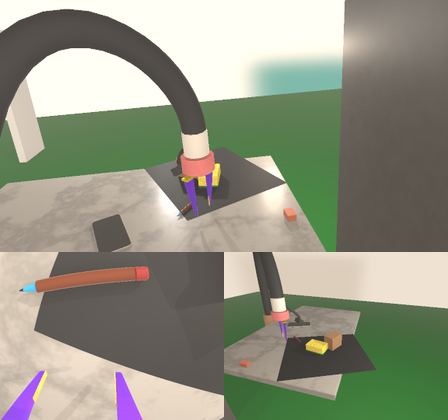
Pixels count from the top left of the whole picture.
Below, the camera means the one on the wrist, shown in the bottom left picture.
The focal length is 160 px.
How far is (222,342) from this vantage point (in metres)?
0.123

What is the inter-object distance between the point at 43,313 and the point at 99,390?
0.088 meters

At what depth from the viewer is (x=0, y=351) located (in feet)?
0.404

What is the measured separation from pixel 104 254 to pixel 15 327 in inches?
3.56

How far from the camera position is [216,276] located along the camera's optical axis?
3.71 inches

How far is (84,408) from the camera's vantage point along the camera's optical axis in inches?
6.36

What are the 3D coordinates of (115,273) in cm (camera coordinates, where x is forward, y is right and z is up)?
(8.7, 0.2, 3.7)

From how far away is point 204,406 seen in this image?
0.573 feet

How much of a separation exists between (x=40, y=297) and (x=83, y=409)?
0.424 ft

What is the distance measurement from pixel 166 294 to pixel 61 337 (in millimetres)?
85

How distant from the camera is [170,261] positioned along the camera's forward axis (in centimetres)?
9.1

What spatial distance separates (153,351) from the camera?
125 mm

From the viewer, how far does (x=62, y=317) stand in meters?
0.109

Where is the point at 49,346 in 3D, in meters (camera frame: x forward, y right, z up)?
(0.121, -0.051, -0.009)

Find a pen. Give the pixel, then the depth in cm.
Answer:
(89,279), 8.8 cm
